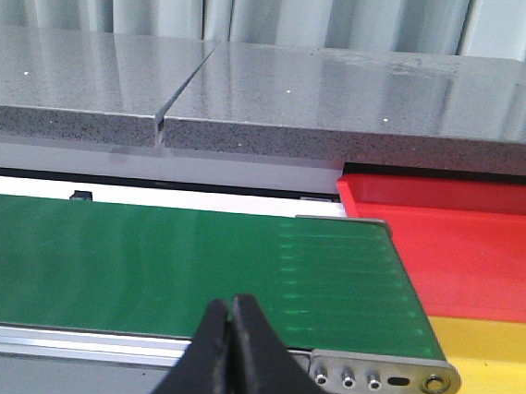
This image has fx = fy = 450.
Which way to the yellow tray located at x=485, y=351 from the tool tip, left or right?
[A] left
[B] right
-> B
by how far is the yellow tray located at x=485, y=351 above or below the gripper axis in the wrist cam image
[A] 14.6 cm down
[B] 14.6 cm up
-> A
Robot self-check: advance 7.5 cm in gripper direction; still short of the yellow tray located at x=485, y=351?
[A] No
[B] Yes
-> B
